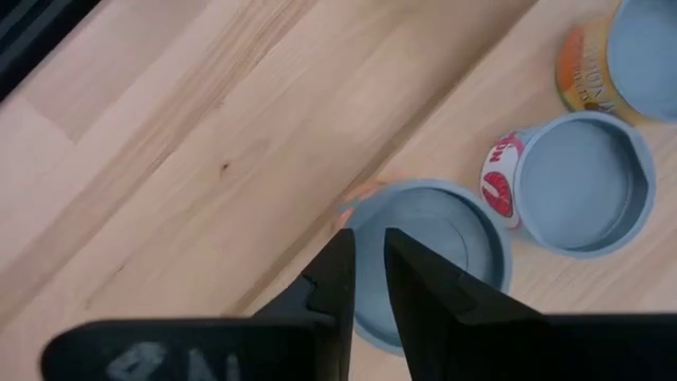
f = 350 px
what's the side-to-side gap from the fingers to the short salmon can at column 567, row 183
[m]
0.094m to the right
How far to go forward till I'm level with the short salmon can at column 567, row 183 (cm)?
5.1cm
